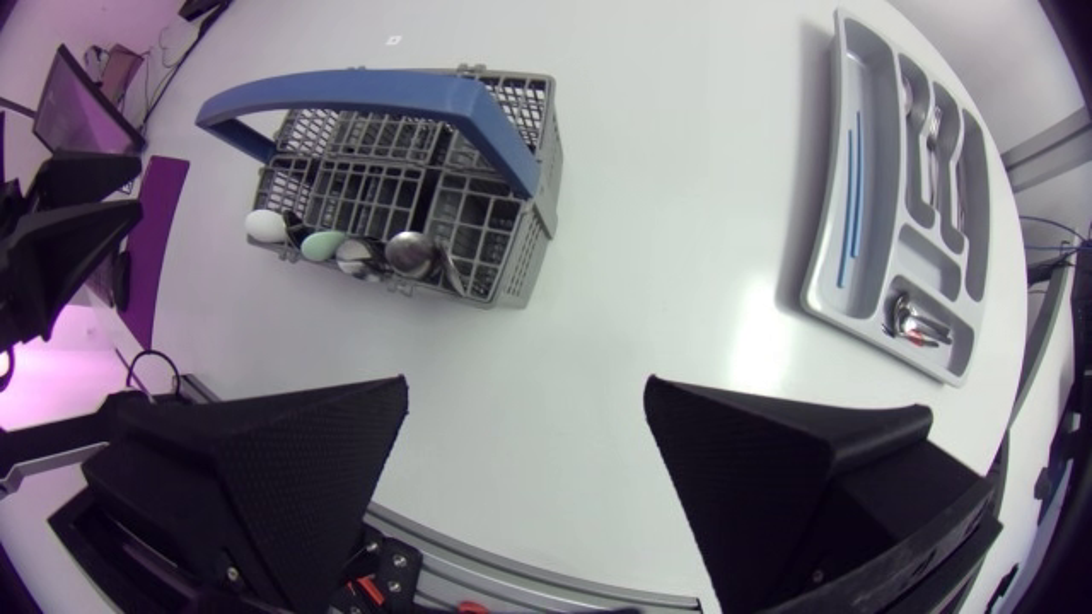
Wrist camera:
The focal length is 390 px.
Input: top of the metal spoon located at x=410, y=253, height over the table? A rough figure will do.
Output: It reaches 14 centimetres.
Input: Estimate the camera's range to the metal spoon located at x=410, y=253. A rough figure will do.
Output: It's 20 centimetres away.
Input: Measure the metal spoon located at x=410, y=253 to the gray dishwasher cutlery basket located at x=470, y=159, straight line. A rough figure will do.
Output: Approximately 7 centimetres.
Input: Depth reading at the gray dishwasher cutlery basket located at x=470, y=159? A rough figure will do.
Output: 22 centimetres from the camera.
